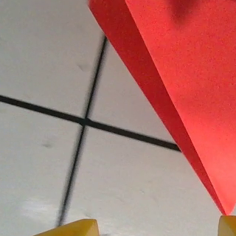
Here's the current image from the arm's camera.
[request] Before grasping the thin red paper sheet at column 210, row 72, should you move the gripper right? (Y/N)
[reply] Y
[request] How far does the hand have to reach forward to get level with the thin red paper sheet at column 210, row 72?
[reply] 51 millimetres
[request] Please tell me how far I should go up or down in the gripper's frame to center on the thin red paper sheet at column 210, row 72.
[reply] 38 millimetres up
